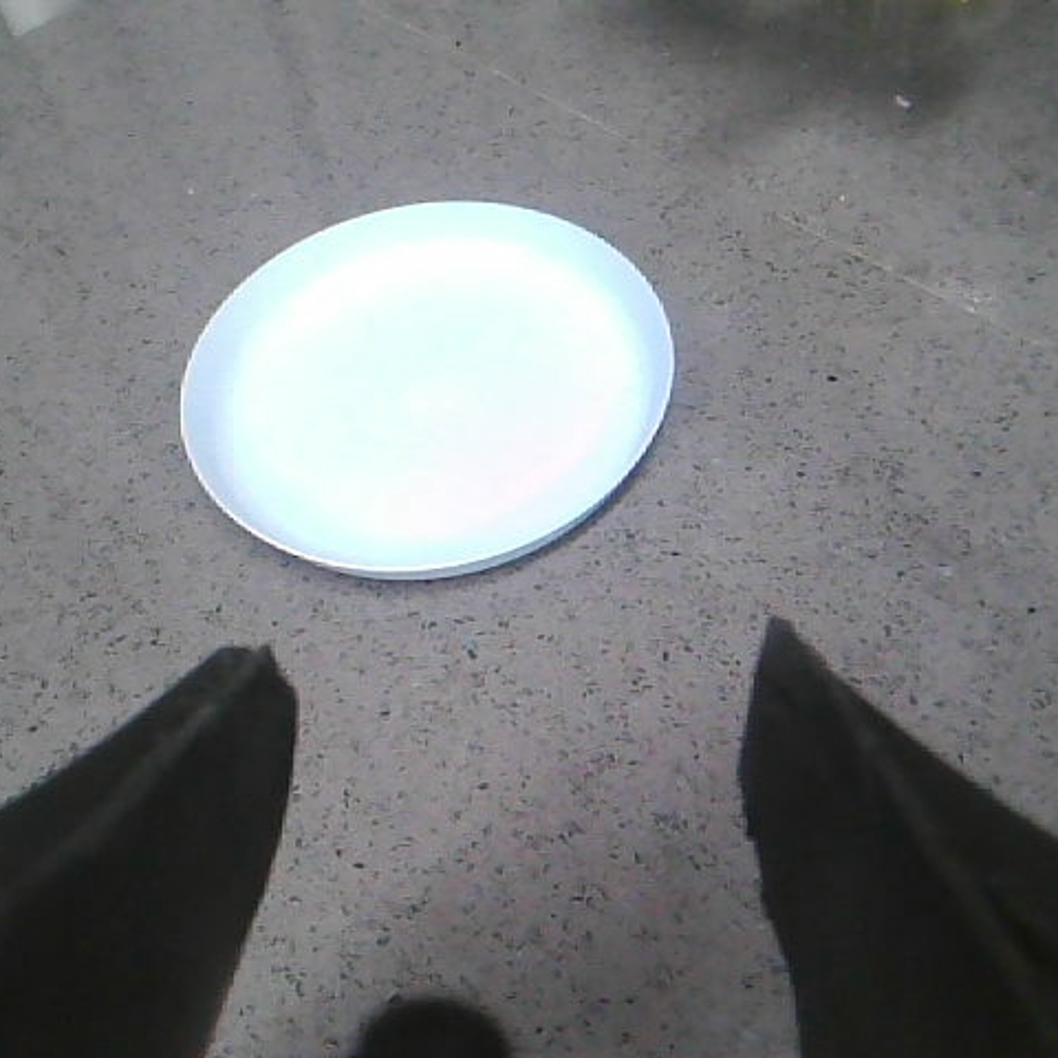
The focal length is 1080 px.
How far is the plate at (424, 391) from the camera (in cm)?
40.2
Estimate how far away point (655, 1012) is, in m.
0.28
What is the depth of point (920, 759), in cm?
9.3
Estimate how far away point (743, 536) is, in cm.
36.5
